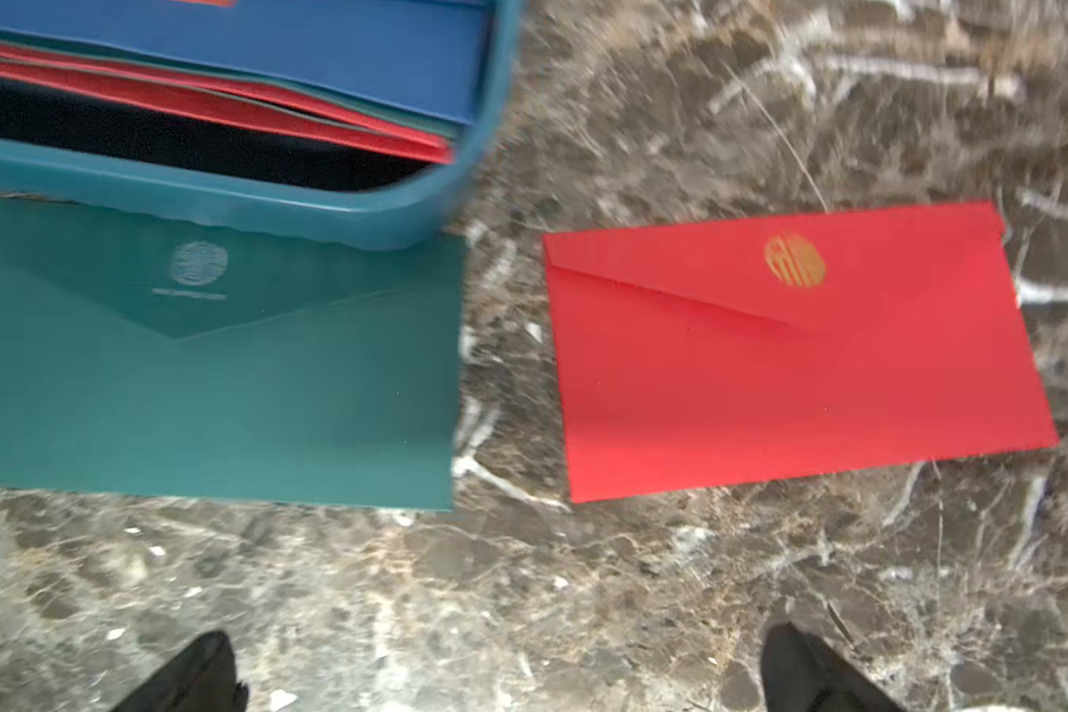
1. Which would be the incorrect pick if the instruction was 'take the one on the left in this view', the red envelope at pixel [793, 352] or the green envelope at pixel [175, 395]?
the red envelope
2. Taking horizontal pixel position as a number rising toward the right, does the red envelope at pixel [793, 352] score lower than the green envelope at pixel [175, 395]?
no
